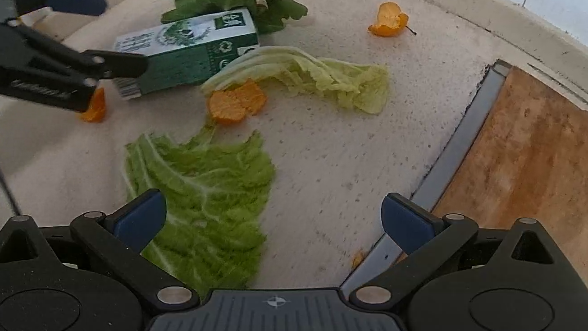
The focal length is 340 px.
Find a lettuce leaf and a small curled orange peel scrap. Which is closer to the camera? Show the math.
Lettuce leaf: pixel (355, 86), depth ~ 24.8 cm
Small curled orange peel scrap: pixel (393, 21), depth ~ 29.3 cm
Depths: 24.8 < 29.3
Closer: lettuce leaf
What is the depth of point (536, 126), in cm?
19.1
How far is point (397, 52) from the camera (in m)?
0.288
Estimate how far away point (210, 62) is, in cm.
27.2
